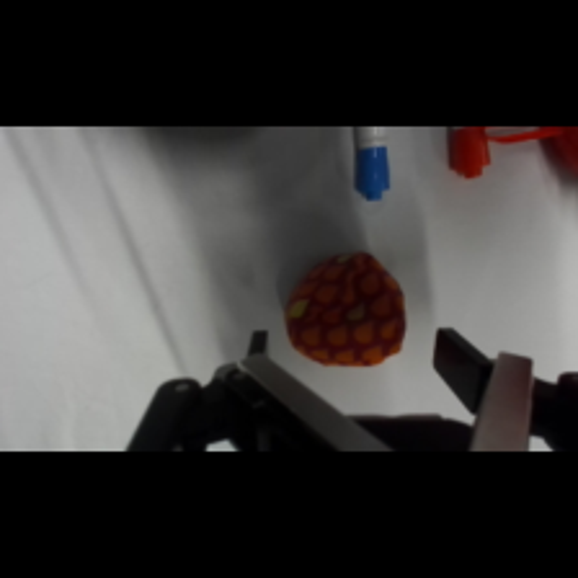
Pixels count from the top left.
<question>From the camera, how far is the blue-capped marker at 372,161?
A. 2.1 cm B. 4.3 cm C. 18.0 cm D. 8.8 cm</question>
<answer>C</answer>
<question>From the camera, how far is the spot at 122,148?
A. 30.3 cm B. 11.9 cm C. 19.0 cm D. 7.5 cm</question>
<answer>C</answer>
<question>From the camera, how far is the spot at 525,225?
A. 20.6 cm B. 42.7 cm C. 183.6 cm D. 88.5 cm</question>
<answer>A</answer>
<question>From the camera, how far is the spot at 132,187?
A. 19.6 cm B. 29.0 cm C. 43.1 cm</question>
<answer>A</answer>
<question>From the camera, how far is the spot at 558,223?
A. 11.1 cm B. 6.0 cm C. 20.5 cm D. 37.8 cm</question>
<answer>C</answer>
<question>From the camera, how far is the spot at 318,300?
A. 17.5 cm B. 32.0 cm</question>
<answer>A</answer>
